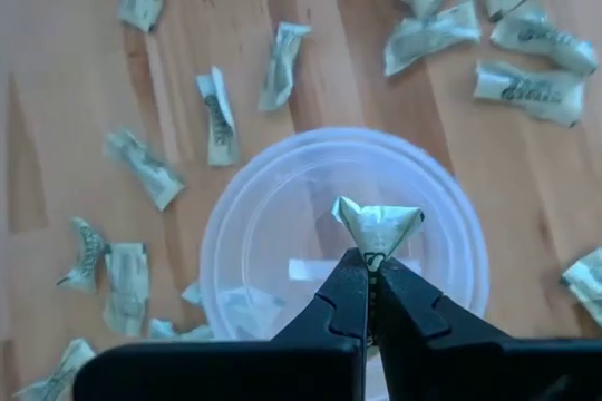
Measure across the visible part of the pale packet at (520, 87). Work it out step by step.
Real size ≈ 6.1 cm
Edge pixels: (477, 77), (583, 103)
Size in pixels = √((583 − 477)² + (103 − 77)²) = 109 px
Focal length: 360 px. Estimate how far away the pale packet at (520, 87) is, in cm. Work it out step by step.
Distance = focal length × real size / size in pixels = 360 × 6.1 / 109 = 20.1 cm
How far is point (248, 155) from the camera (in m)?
0.231
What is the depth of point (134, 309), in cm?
23.1
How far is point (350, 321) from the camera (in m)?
0.064
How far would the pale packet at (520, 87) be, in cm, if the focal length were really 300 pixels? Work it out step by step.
Distance = focal length × real size / size in pixels = 300 × 6.1 / 109 = 16.8 cm
